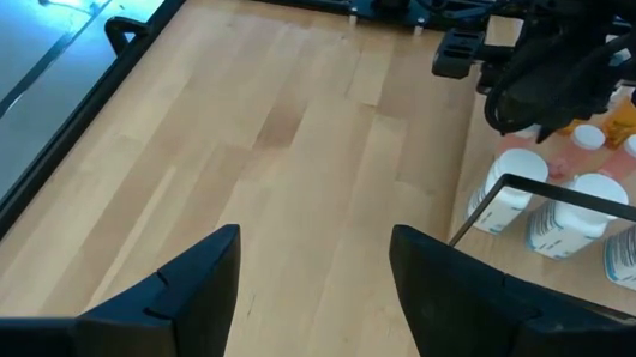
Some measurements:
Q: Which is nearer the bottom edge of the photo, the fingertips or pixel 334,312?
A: pixel 334,312
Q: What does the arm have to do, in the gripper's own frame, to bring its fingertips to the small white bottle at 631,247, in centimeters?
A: right by 29.3 cm, down by 11.2 cm, forward by 19.7 cm
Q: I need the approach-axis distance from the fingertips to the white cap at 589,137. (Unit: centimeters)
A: 26.7 cm
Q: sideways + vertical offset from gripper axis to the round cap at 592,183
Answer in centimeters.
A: right by 24.8 cm, down by 5.5 cm
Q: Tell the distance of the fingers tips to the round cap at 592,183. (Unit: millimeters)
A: 325 mm
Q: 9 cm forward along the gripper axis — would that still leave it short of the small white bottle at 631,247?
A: yes
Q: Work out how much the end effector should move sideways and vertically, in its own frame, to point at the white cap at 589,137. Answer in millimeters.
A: right by 287 mm, down by 31 mm
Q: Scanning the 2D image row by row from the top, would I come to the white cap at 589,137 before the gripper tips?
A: yes
